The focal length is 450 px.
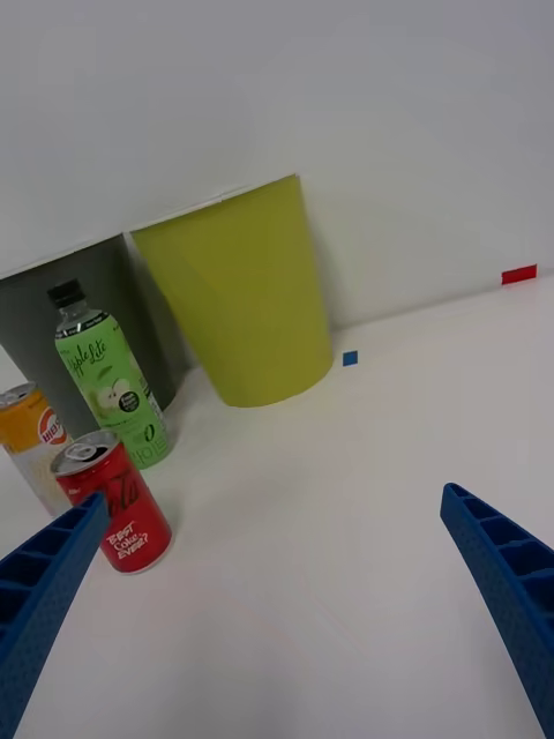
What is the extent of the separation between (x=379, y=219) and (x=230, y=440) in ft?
1.141

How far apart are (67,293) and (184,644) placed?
1.038 ft

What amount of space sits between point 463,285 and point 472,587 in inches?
18.35

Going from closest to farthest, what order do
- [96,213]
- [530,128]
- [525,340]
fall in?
[525,340] < [530,128] < [96,213]

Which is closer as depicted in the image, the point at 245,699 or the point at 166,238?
the point at 245,699

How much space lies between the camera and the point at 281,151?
56.5 cm

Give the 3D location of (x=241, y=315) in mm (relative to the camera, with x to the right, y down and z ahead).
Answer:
(-35, -58, 477)

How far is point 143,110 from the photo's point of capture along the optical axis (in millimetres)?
553

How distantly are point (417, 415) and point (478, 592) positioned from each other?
0.188 meters

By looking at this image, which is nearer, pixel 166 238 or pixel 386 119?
pixel 166 238

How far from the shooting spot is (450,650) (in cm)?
23.2

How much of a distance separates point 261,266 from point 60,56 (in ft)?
1.198

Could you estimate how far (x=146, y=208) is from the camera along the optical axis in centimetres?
60.9

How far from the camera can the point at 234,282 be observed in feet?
1.502

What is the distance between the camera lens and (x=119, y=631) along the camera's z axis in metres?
0.307

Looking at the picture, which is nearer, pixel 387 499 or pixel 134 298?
pixel 387 499

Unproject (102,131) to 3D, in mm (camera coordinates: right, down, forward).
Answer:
(-219, -302, 566)

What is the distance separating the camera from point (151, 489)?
17.66 inches

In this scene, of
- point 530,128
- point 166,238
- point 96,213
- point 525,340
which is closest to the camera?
point 166,238

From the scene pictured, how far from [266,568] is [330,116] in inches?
19.89

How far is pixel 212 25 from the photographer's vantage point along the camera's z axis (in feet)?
1.665

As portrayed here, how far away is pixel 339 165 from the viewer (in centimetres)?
56.7

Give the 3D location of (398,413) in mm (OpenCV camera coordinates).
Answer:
(117, 41, 431)
